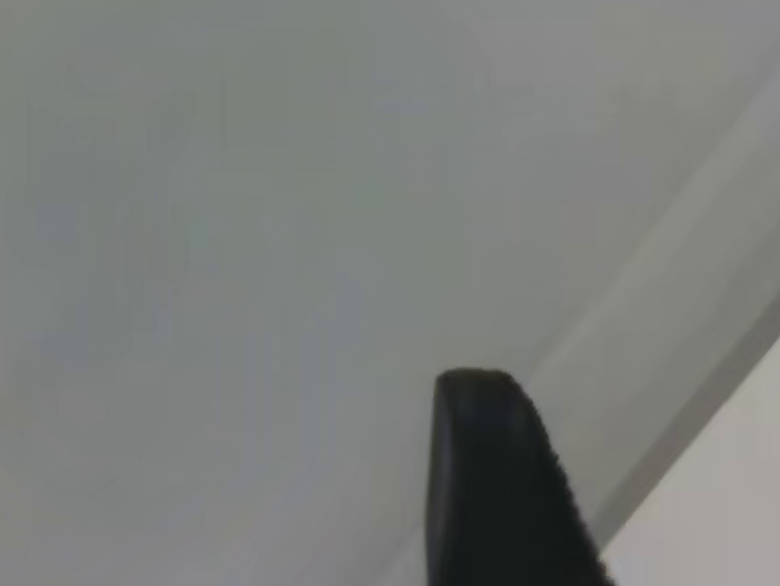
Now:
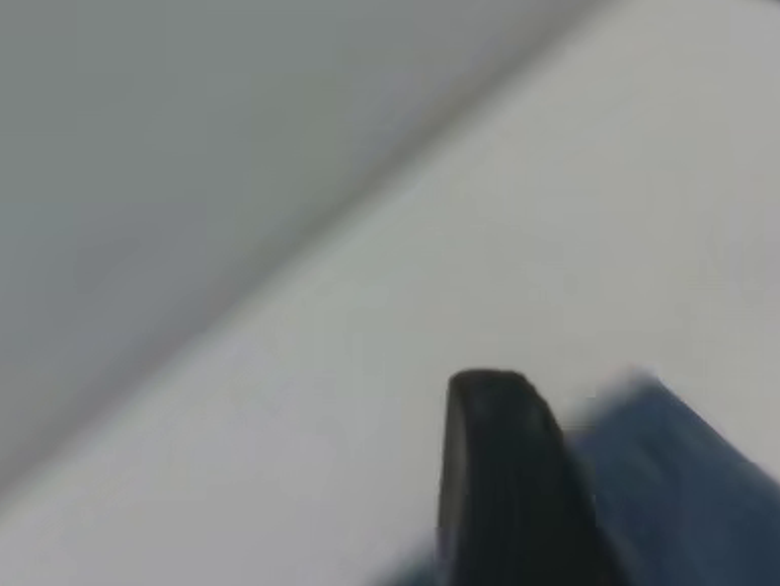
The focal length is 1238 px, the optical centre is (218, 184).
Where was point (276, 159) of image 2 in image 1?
[751, 167]
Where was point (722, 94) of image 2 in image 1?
out of view
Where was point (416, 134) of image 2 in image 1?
out of view
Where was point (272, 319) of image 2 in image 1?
[778, 401]
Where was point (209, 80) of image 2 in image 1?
[639, 77]
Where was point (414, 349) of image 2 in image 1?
out of view
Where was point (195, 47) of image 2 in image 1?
[612, 34]
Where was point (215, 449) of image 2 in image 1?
out of view
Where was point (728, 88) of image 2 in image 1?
out of view
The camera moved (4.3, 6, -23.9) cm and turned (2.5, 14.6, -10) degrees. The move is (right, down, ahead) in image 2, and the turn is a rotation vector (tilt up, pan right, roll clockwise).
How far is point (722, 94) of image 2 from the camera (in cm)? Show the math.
Same point in image 1: out of view, so can't triangulate
Depth ≈ 88.1 cm
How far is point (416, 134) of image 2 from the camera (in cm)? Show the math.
Same point in image 1: out of view, so can't triangulate
Depth ≈ 88.3 cm
